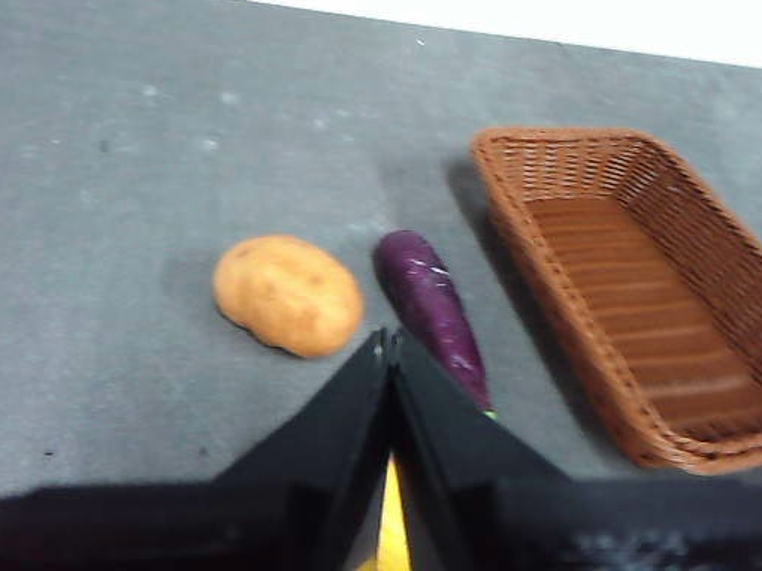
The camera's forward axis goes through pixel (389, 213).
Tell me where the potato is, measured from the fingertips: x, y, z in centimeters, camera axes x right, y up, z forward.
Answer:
(-6.1, -1.4, 24.7)
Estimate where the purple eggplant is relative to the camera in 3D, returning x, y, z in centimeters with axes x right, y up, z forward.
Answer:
(1.5, -3.8, 43.8)
